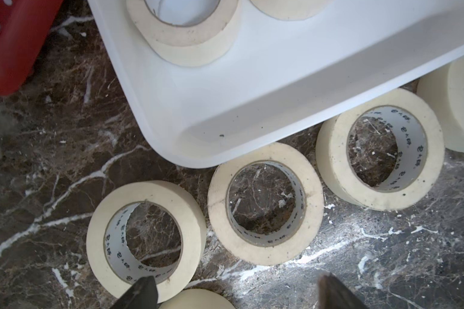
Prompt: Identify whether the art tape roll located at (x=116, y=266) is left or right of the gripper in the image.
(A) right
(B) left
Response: (B) left

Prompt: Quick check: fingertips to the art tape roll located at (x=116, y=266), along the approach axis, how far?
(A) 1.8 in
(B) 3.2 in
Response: (B) 3.2 in

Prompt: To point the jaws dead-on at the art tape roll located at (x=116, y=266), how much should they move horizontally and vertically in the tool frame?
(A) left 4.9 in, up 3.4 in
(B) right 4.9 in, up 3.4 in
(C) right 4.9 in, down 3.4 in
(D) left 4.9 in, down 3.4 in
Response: (D) left 4.9 in, down 3.4 in

